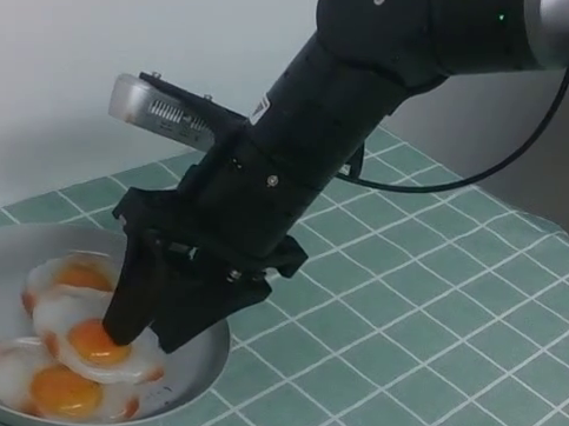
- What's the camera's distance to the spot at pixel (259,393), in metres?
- 0.677 metres.
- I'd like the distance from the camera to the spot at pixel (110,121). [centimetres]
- 78.7 centimetres.
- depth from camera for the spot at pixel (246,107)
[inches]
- 36.1 inches.
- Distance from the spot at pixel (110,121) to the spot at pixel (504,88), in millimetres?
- 625 millimetres.
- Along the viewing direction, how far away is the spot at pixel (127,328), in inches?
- 23.7 inches.
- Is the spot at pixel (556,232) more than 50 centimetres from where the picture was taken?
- Yes.
